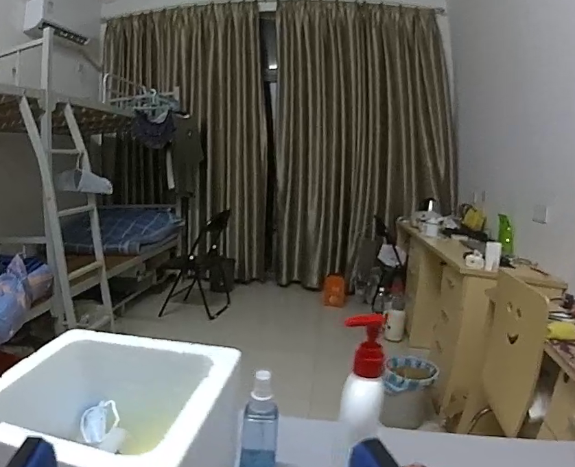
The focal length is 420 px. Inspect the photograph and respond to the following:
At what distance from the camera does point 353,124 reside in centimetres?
368.0

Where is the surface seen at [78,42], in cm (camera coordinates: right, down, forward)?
(-178.1, -189.8, 329.7)

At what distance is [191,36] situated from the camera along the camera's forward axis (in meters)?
3.711

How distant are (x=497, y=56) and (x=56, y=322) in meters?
3.233

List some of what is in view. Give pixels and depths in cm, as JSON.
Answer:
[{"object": "red-topped pump bottle", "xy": [359, 411], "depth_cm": 32.6}, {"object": "blue spray bottle", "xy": [258, 435], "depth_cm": 37.7}]

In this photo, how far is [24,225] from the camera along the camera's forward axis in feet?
9.214

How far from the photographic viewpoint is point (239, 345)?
2.502 m

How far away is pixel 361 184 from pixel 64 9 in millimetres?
3172

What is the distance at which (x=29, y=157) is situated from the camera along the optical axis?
286.6 centimetres

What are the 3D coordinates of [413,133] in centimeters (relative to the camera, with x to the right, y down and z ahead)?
(115.3, -93.6, 364.3)

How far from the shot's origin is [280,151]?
378.7 centimetres

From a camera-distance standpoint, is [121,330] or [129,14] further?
[129,14]

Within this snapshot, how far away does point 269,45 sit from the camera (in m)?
3.784

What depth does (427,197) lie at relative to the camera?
12.104 feet

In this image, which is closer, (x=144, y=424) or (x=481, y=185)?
(x=144, y=424)

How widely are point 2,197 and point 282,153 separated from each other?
2364 millimetres

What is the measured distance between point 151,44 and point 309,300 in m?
2.896

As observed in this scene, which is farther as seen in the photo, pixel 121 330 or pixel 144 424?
pixel 121 330
